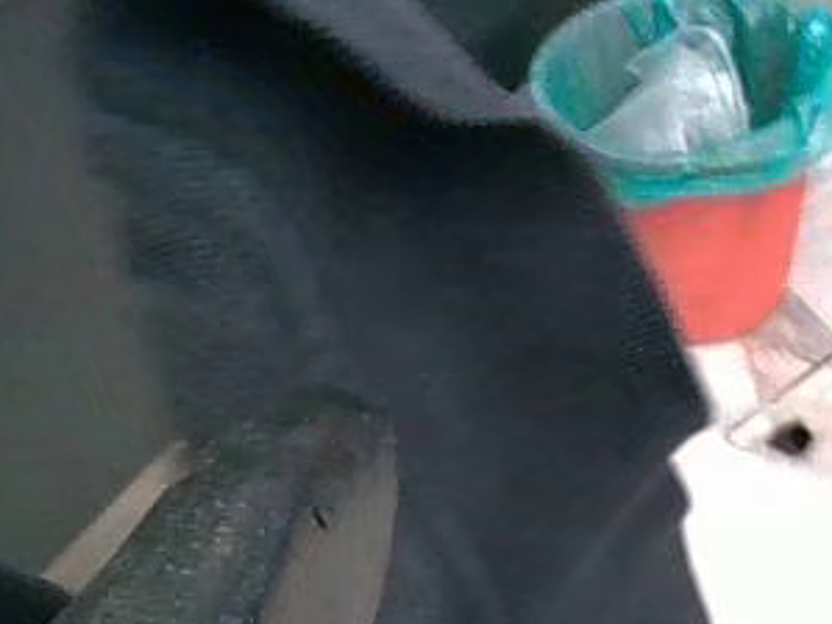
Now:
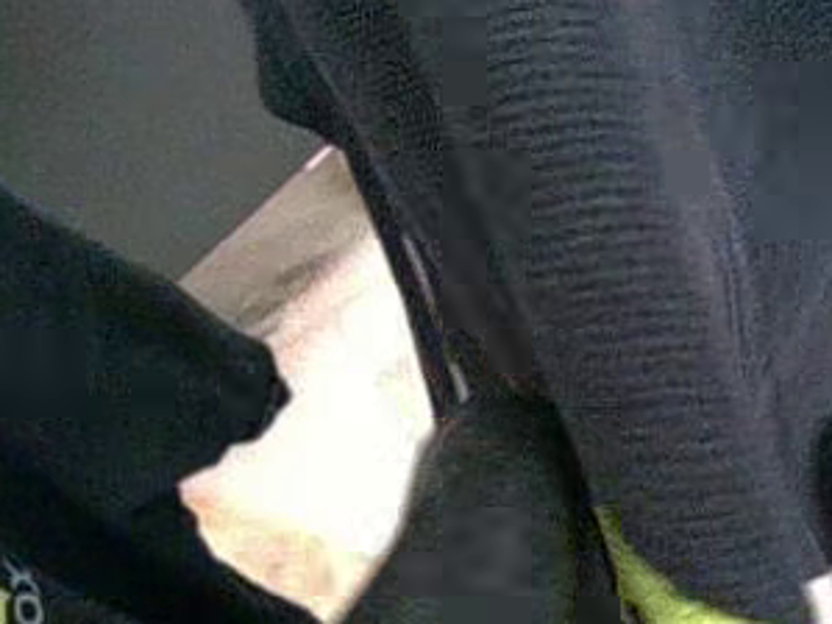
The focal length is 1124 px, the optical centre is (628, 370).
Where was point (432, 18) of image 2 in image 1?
moved
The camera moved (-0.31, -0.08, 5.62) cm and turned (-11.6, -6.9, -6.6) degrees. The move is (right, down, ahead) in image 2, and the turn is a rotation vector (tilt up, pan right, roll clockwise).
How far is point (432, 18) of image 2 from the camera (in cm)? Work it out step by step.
Match in image 1: it moved, so can't triangulate
Depth ≈ 6.8 cm
